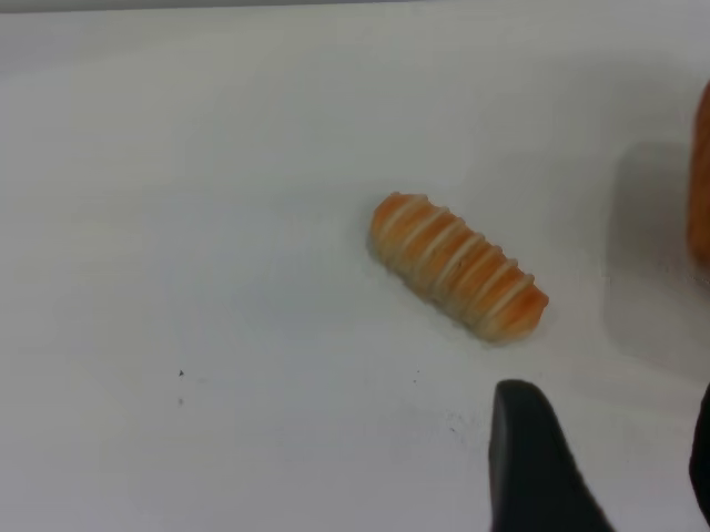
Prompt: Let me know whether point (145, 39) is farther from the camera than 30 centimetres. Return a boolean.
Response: True

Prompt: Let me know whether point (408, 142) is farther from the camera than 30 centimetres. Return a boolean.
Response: True

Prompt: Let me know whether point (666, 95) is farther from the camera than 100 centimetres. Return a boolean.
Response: False

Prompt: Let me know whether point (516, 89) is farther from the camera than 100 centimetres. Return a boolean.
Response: False

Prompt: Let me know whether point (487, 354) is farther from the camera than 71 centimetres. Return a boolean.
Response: False

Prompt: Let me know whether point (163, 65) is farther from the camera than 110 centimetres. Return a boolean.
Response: False

